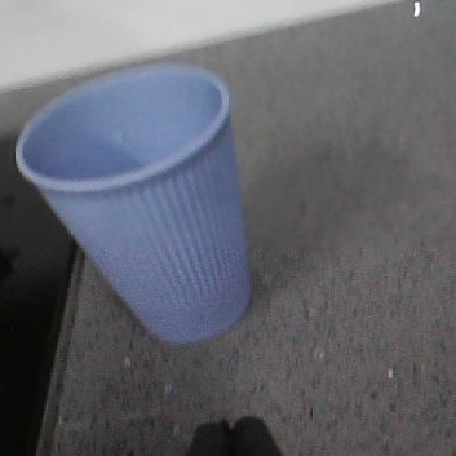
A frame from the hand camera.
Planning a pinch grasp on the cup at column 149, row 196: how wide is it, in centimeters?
7.0cm.
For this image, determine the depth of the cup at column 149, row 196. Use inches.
8.3in.
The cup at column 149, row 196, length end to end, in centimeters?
10.9cm.
